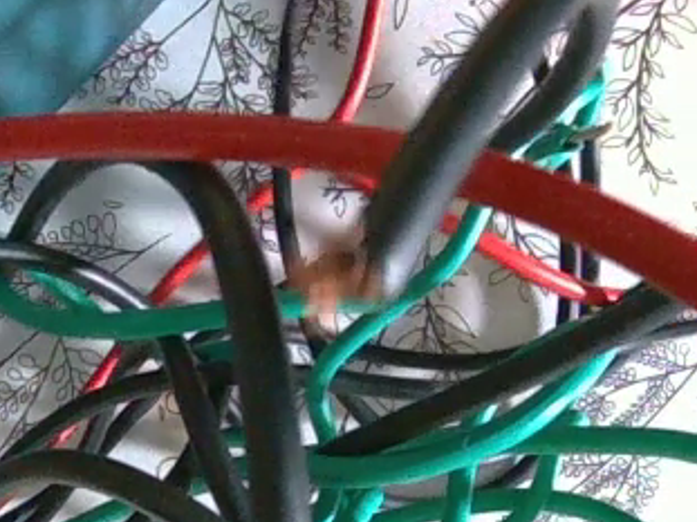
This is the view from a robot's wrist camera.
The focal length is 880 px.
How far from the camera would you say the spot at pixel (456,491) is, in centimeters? Approx. 12.6cm
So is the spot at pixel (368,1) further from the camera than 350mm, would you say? No
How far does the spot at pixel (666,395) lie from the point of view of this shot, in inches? Approx. 6.2in
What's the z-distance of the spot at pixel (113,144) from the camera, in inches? Approx. 2.7in
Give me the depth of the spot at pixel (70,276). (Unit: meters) Approx. 0.130m
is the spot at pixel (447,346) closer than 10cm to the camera No
